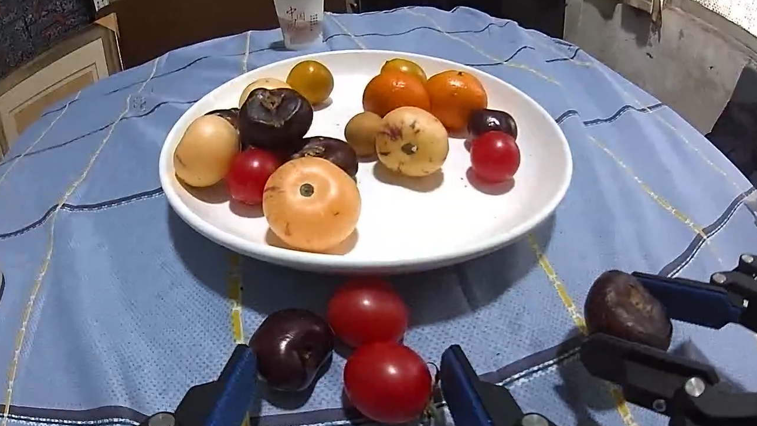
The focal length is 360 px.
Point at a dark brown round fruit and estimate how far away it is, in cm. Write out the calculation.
Pixel: (335, 150)
Edge pixels: (303, 145), (357, 162)
Size in pixels = sqrt((357 - 303)^2 + (162 - 145)^2) = 57 px
Actual size ≈ 3.2 cm
Distance = focal length * actual size / size in pixels = 360 * 3.2 / 57 = 20.2 cm
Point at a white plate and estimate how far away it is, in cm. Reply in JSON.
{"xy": [416, 224], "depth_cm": 18.1}
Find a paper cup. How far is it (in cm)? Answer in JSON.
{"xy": [299, 9], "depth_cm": 37.7}
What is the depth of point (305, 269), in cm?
13.4
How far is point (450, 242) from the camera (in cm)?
17.3
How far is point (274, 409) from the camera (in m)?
0.130
